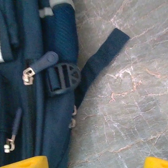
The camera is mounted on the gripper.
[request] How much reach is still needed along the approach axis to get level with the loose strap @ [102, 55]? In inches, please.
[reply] 6.2 in.
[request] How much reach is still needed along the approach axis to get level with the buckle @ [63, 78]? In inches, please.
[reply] 4.2 in.
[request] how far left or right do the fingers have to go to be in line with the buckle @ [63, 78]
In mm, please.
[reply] 36 mm to the left.
